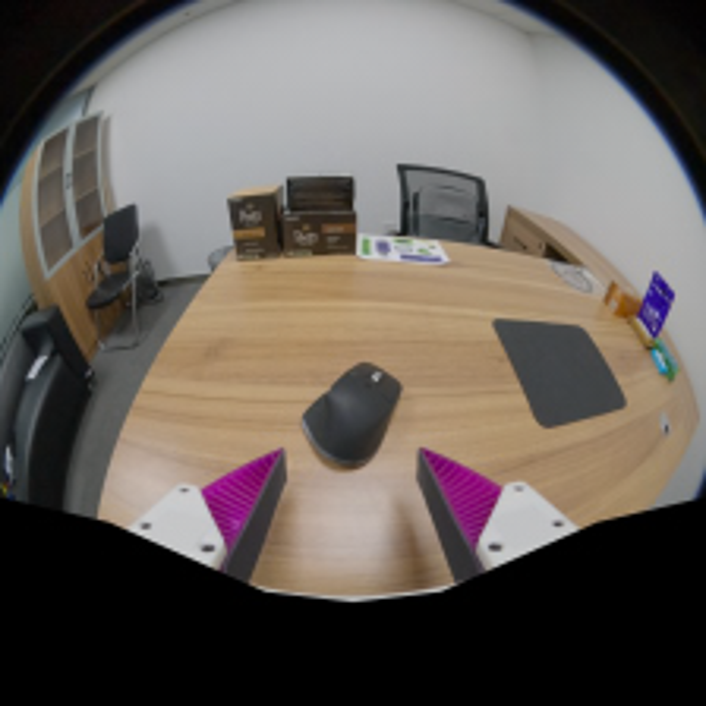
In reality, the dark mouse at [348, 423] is 0.061 m wide.
